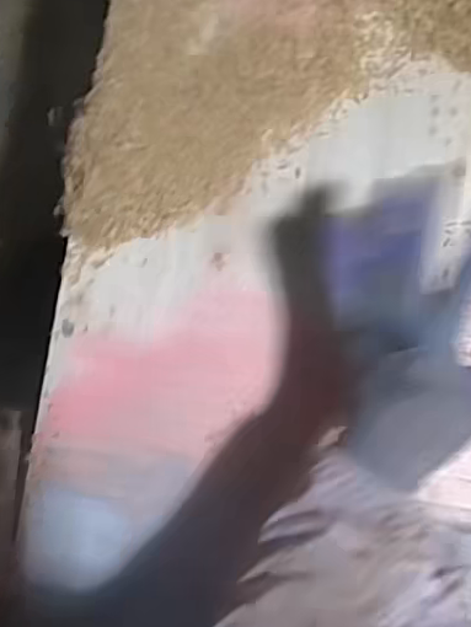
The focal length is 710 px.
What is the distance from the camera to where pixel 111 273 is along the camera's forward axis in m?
0.51

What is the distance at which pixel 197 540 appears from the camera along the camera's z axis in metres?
0.50

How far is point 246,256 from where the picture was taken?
513mm

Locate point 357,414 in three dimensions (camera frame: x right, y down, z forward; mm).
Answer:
(68, 57, 405)

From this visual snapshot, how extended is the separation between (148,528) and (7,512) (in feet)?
0.32

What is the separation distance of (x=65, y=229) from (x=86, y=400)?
4.90 inches

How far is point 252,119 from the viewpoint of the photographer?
19.99 inches

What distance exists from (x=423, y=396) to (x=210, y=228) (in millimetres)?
201

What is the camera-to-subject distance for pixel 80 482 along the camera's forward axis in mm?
514

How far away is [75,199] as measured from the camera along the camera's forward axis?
0.50m

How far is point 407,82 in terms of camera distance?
0.51 metres

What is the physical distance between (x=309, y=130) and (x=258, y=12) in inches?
3.57

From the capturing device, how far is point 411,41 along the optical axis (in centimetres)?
50.9

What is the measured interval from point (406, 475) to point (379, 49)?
29.9cm

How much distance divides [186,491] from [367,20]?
1.178 ft

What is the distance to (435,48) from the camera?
19.95 inches

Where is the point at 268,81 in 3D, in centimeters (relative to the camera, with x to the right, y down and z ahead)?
(2.3, -16.3, 50.3)

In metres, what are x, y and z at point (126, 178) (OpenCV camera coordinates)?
(-0.076, -0.093, 0.488)
